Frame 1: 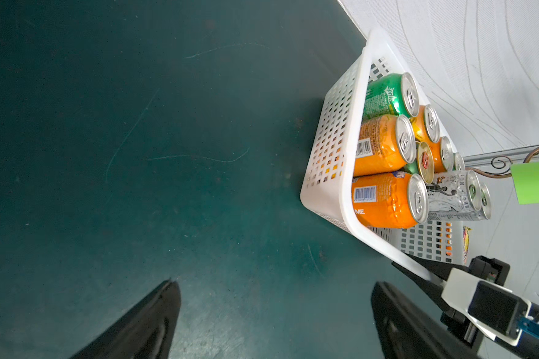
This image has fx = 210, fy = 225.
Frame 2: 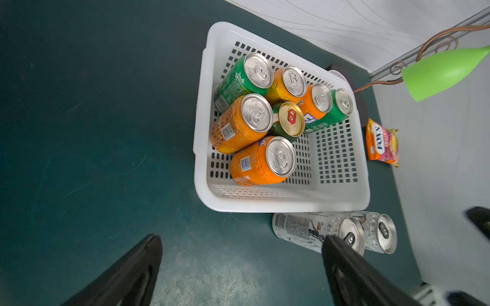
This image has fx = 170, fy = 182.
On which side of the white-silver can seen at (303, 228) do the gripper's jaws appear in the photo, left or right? left
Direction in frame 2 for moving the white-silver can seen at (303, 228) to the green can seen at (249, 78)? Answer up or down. up
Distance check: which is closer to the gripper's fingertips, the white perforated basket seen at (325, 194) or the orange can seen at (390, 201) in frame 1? the white perforated basket
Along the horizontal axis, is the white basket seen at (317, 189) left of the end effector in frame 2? nope
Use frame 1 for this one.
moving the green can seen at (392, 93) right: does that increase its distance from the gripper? yep
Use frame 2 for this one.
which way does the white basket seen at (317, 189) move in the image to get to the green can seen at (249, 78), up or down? up
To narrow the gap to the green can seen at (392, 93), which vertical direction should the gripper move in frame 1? up
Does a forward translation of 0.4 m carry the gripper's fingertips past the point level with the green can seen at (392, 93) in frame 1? yep
